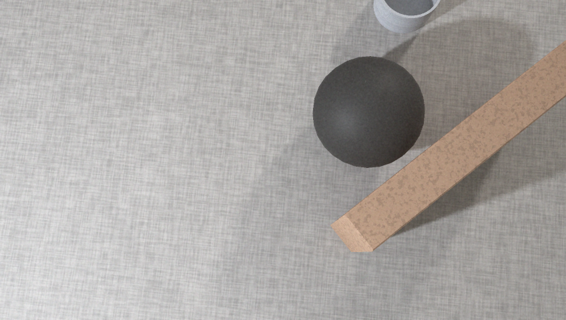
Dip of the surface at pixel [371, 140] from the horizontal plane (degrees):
42°
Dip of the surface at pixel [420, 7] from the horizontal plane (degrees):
0°
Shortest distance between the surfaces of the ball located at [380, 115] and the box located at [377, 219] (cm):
0.6cm
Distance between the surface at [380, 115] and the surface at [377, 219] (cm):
7.2cm
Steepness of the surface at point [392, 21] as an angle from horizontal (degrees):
89°
